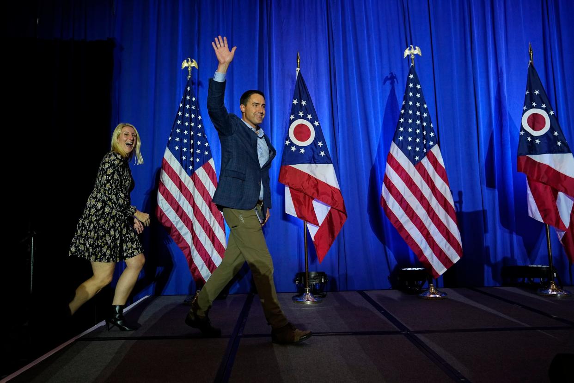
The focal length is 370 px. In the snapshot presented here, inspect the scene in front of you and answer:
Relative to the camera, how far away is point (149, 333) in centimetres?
262

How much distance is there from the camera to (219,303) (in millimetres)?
3652

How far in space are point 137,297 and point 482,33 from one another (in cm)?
520

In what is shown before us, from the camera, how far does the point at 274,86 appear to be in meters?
4.44

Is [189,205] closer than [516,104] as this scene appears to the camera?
Yes

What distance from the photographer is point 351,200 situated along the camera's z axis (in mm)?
4336

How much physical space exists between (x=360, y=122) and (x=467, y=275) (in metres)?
2.16

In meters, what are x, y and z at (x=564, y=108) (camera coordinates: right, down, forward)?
(3.35, -1.01, 4.47)

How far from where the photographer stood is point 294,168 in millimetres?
3686

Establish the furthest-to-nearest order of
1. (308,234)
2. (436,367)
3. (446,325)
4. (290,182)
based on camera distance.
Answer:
(308,234) → (290,182) → (446,325) → (436,367)

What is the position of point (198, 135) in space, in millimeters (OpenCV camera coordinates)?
(-947, -593, 3938)

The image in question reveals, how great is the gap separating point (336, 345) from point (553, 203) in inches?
114

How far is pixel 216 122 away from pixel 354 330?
1653 mm

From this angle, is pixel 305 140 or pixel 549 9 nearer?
pixel 305 140

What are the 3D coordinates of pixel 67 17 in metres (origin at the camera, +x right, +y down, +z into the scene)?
(-2.66, -2.11, 4.48)

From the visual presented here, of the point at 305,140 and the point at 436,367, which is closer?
the point at 436,367

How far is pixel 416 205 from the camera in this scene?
145 inches

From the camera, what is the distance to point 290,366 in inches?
75.5

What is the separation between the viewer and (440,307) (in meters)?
3.22

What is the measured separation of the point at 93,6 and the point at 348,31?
3148mm

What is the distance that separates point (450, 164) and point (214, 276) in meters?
3.25

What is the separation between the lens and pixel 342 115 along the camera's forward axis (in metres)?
4.43

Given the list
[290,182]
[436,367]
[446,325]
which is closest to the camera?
[436,367]
